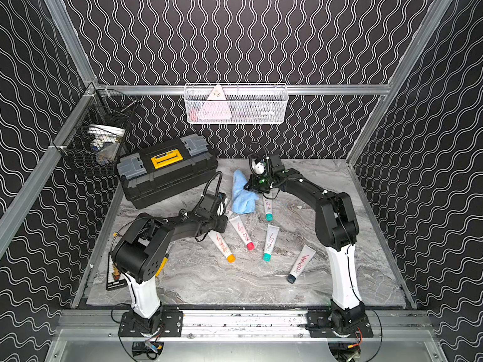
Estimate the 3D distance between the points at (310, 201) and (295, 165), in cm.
60.6
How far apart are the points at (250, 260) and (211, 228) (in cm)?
20.7
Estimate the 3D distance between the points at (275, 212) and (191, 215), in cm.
45.2
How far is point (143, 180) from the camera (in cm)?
93.3
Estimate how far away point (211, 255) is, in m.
0.908
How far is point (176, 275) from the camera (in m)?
0.863
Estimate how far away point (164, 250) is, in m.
0.521
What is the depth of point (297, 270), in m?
0.846
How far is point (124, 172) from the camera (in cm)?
94.9
